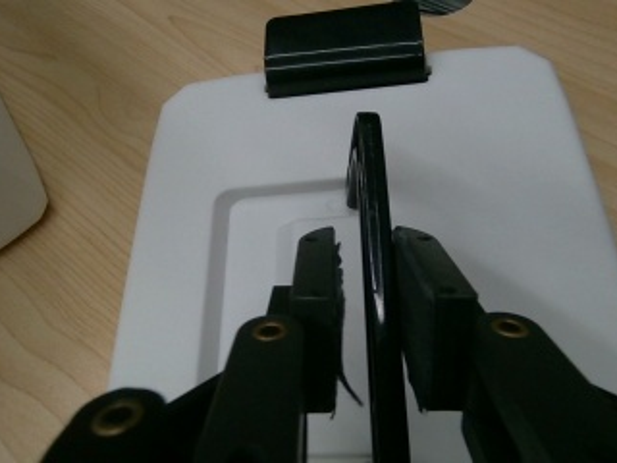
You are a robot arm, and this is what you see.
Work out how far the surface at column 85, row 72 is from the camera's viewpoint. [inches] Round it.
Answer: The camera is 10 inches from the surface at column 85, row 72.
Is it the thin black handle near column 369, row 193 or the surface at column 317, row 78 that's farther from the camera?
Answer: The surface at column 317, row 78 is the farther one.
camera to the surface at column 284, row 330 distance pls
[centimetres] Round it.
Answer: Estimated at 7 centimetres.
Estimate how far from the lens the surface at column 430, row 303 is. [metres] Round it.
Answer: The camera is 0.07 metres from the surface at column 430, row 303.
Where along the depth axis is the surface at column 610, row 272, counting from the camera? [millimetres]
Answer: 132 millimetres.
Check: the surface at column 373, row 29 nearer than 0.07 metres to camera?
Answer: No
